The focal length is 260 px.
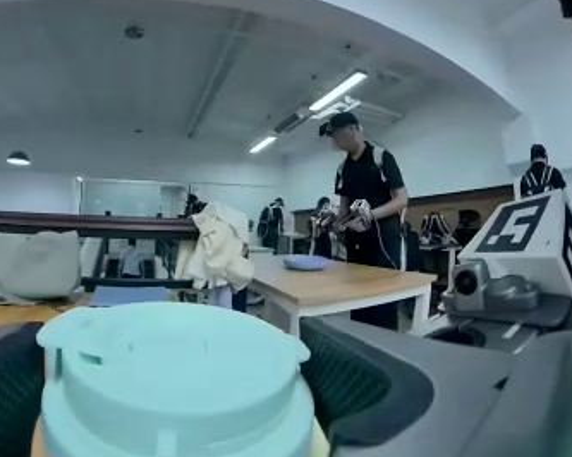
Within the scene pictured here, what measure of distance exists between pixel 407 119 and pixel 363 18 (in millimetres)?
3473

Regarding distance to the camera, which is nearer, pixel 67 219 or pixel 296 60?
pixel 67 219

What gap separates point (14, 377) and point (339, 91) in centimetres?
413.9

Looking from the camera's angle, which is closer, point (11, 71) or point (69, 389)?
point (69, 389)

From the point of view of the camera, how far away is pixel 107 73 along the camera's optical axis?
284.1cm

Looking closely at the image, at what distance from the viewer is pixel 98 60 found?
8.271 ft

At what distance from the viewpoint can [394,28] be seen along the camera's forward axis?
1418mm

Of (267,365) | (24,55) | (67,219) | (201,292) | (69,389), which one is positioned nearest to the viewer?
(69,389)

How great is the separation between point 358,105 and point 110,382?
459.4 cm

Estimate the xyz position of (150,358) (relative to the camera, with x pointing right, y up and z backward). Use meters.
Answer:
(-0.040, -0.043, -0.071)

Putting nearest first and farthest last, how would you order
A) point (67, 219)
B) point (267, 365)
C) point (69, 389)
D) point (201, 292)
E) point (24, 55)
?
point (69, 389)
point (267, 365)
point (67, 219)
point (201, 292)
point (24, 55)

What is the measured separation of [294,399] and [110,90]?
4.85 metres

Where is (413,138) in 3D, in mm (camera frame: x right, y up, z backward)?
(2172, 1403, -4316)

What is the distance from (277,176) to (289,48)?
11.039 ft

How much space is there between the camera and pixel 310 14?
48.91 inches

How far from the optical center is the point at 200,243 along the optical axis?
2.798 ft

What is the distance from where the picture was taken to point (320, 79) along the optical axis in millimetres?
4024

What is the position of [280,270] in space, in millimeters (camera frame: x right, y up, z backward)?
(-23, -226, -1440)

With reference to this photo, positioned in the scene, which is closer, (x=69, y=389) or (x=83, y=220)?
(x=69, y=389)

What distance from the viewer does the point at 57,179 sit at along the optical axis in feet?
12.32

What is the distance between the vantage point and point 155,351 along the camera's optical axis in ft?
0.25

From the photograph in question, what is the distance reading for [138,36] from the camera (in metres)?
1.80

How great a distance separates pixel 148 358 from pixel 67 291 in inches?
24.67
